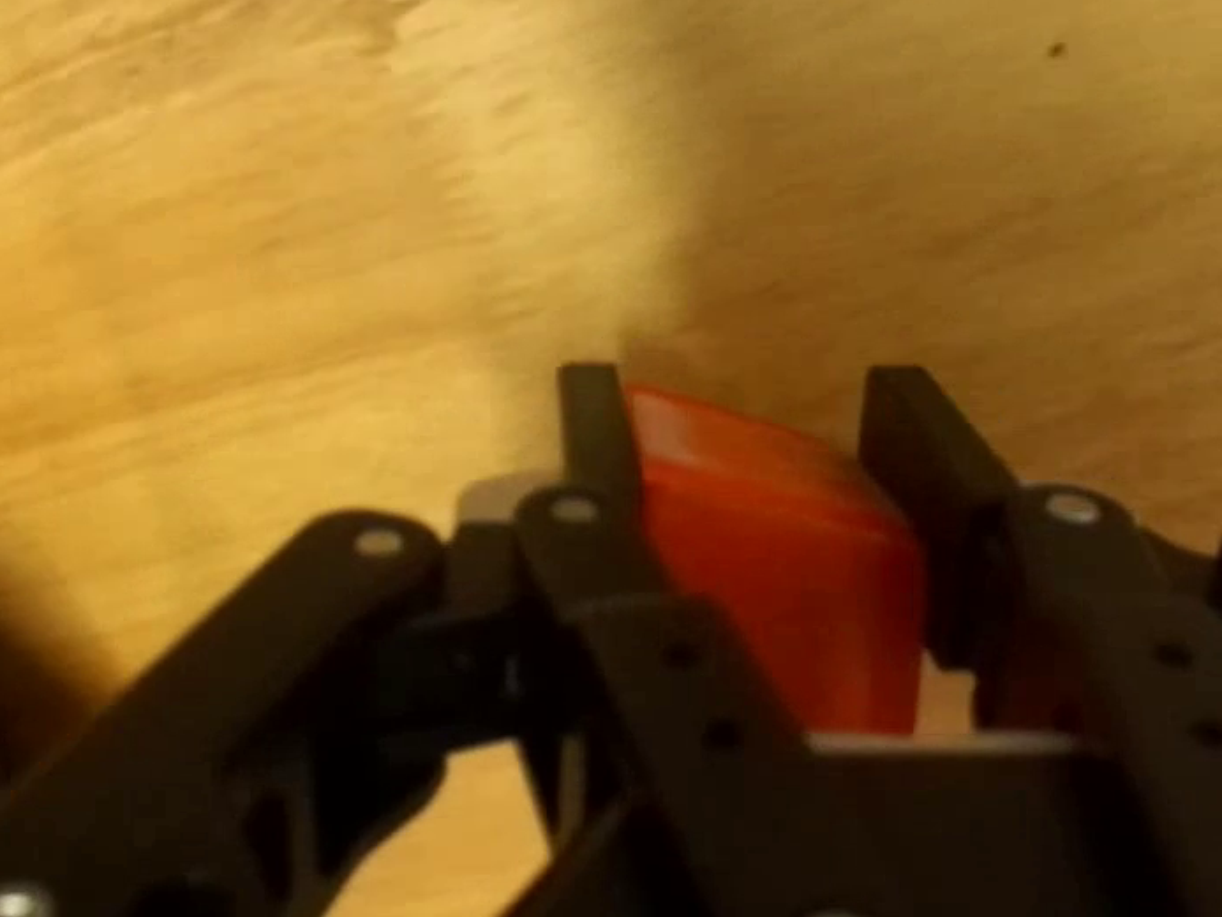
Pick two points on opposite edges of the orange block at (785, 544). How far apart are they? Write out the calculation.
True span: about 5.2 cm
Endpoints: (648, 388), (917, 695)
Span in pixels = sqrt((917 - 648)^2 + (695 - 388)^2) = 408 px
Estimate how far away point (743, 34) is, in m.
0.178
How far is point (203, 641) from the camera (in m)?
0.104
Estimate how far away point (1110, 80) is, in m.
0.169
